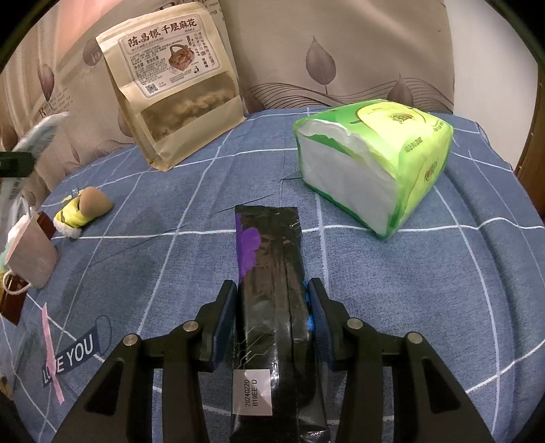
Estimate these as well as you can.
| distance camera to the point at column 298, row 91 | 28.3 cm |
| distance camera to the point at column 373, row 278 | 10.5 cm |
| distance camera to the point at column 432, row 340 | 7.4 cm |
| distance camera to the point at column 444, row 190 | 13.8 cm |
| distance camera to the point at column 121, row 196 | 21.6 cm |
| distance camera to the point at column 145, row 225 | 16.7 cm |
| measured distance the point at column 121, row 196 to the point at column 298, row 91 | 30.5 cm |
